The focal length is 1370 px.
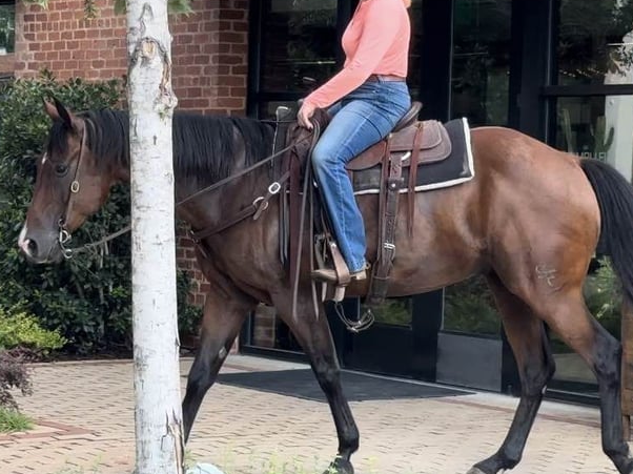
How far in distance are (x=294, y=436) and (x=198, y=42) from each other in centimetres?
501

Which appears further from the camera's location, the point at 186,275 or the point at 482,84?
the point at 186,275

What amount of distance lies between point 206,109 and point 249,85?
1.46 ft

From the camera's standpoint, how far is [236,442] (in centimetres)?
816

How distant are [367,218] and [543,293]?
38.7 inches

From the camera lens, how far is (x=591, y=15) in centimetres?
963

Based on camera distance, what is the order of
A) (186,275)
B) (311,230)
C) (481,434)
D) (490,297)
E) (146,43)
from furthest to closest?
(186,275)
(490,297)
(481,434)
(311,230)
(146,43)

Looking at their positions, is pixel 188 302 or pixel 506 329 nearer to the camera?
pixel 506 329

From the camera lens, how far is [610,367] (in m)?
6.91

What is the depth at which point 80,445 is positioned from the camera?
8034 mm

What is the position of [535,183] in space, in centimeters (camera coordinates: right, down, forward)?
(114, -28, 712)

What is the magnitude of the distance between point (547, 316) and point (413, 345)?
3.91 meters

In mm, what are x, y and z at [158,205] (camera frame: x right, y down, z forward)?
(-673, -134, 5810)

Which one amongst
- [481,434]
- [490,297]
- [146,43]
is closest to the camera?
[146,43]

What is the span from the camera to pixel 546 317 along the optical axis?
6.97m

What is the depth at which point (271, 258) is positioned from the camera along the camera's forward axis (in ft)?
23.1

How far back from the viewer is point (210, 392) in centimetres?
1018

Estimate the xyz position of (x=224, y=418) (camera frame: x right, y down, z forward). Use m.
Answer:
(-0.61, 1.20, 9.04)

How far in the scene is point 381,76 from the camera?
276 inches

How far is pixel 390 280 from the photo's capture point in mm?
7227

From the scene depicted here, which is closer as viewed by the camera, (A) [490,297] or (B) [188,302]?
(A) [490,297]

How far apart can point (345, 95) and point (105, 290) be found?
5.65 meters

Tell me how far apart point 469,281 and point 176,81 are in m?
3.73
